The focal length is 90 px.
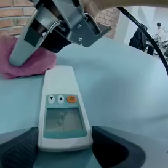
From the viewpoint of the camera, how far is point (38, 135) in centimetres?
7.4

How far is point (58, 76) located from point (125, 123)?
0.12 m

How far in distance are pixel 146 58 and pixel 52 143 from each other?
532mm

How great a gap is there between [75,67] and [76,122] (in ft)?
0.51

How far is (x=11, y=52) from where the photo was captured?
0.12 m

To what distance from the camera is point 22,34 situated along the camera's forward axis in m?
0.10

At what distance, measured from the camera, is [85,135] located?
0.09 meters

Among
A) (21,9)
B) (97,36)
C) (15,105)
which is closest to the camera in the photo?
(15,105)

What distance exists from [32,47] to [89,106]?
0.12 m

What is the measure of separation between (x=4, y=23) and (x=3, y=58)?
48.5 cm

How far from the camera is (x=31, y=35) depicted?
103 millimetres

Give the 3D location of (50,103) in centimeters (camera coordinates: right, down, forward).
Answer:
(-3.7, 2.2, 10.0)

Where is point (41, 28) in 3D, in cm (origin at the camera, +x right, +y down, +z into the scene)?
(-5.6, -7.8, 10.7)

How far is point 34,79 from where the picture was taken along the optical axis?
0.16m

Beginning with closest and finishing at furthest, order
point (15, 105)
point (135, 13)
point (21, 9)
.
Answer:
point (15, 105), point (21, 9), point (135, 13)

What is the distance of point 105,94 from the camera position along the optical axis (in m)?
0.17

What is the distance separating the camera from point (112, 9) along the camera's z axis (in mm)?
1124

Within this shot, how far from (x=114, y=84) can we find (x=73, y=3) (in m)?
0.16

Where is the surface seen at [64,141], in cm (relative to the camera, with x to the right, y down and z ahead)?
(-1.8, 5.8, 8.3)

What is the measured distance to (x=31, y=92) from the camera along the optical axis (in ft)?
0.45

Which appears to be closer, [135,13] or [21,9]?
[21,9]

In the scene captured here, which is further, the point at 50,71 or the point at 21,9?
the point at 21,9

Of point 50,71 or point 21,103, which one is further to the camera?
point 50,71
